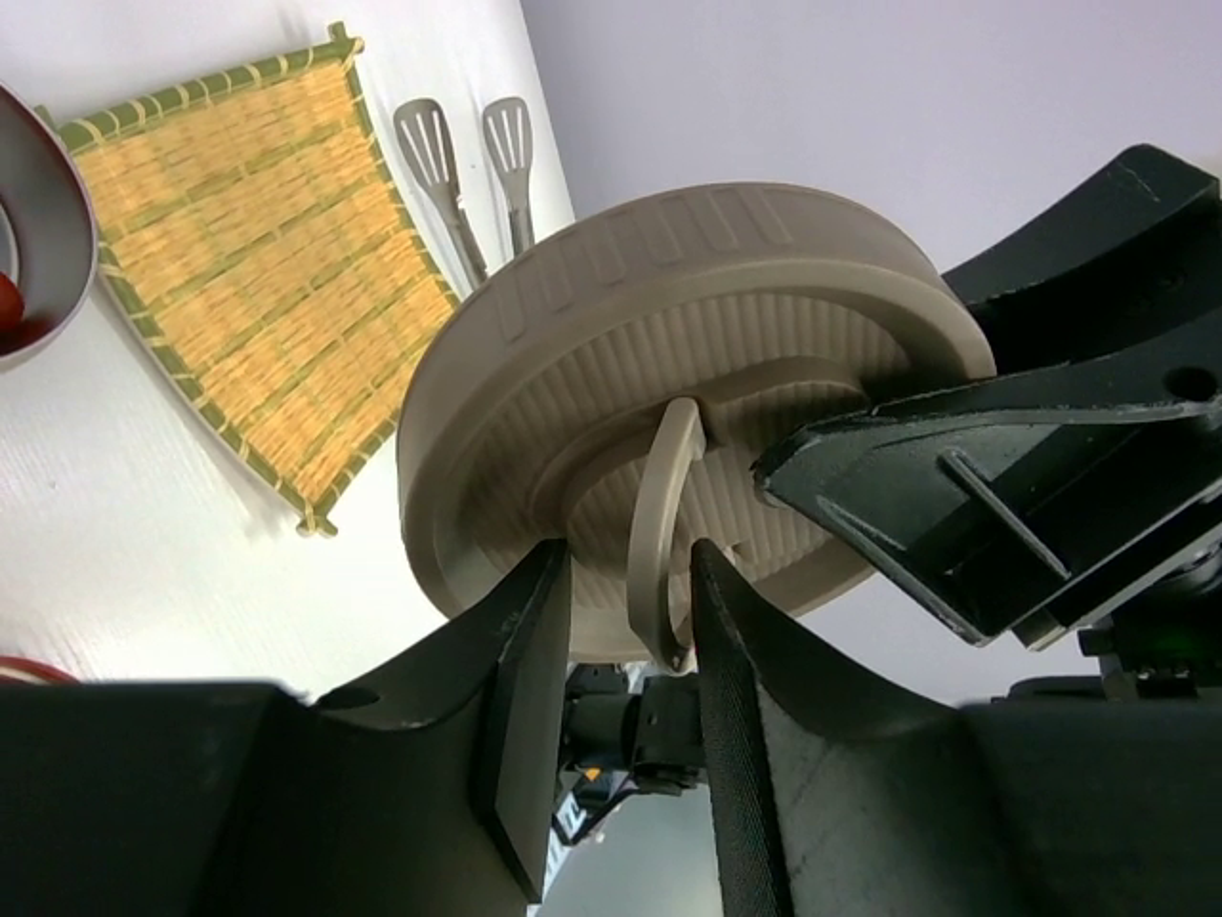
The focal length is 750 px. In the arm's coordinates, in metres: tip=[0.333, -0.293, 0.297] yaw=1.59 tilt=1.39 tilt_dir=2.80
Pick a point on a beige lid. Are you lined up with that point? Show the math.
Beige lid: pixel (774, 306)
Spot straight below the gripper: (625, 555)
Offset right in the picture ≈ -0.026 m, after correcting for the viewing angle (in raw pixels, the point is right of the landing spot)
Offset up in the picture ≈ 0.033 m
Picture right, in the arm's axes = (cos(yaw), sin(yaw)) = (cos(1.59), sin(1.59)) = (-0.019, 1.000)
Picture up, in the arm's axes = (-sin(yaw), cos(yaw)) = (-1.000, -0.019)
Move = offset right × picture right + offset up × picture up = -0.026 × (-0.019, 1.000) + 0.033 × (-1.000, -0.019) = (-0.033, -0.027) m
New position = tip + move = (0.333, -0.293) + (-0.033, -0.027) = (0.300, -0.320) m
Distance to move = √((-0.033)² + (-0.027)²) = 0.043 m
Lined up (within 0.02 m)? 0.043 ≥ 0.02, so no
